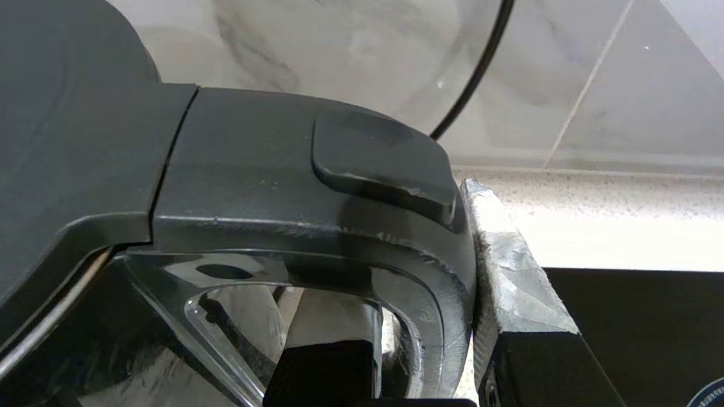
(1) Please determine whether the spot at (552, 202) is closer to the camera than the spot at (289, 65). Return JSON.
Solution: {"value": false}
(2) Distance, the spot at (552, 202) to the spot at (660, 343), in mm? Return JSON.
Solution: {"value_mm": 132}
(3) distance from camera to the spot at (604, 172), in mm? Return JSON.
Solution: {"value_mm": 343}
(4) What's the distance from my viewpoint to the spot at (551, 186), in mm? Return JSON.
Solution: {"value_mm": 350}
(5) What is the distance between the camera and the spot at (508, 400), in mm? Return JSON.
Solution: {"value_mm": 67}
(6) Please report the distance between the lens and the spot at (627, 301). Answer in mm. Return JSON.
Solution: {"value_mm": 312}
